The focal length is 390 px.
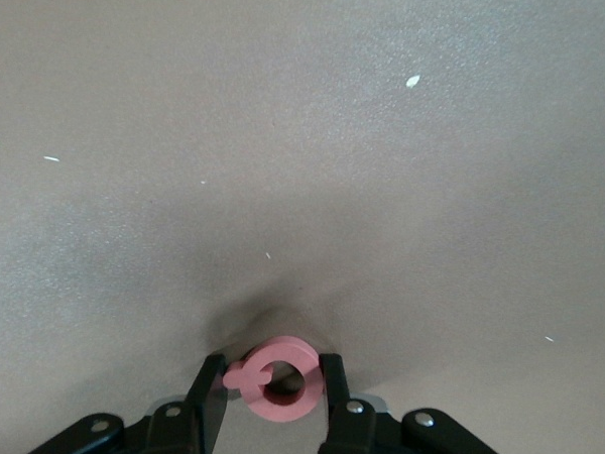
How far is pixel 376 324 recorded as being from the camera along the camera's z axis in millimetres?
152

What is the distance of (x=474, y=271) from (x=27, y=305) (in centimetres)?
17.3

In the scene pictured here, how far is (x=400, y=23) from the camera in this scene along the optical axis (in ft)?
0.448

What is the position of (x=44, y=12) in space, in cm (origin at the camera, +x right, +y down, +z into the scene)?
(-8.9, -7.4, 13.4)

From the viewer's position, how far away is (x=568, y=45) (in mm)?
139

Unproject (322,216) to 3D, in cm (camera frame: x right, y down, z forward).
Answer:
(0.7, -0.4, 14.6)

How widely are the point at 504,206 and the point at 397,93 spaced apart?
58mm

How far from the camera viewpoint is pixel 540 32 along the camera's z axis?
13.8cm

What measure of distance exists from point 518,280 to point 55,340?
18.2 centimetres

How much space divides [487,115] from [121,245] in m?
0.143

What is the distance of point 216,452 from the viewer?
15.9 centimetres

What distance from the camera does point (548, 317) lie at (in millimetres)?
153

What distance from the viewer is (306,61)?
5.42 inches

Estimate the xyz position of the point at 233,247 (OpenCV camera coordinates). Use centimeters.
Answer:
(-2.6, 0.8, 14.7)

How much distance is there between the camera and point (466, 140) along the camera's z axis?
5.62 inches

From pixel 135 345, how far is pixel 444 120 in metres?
0.145

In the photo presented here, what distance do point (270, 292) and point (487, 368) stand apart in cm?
9.3

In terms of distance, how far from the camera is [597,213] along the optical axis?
14.7 cm
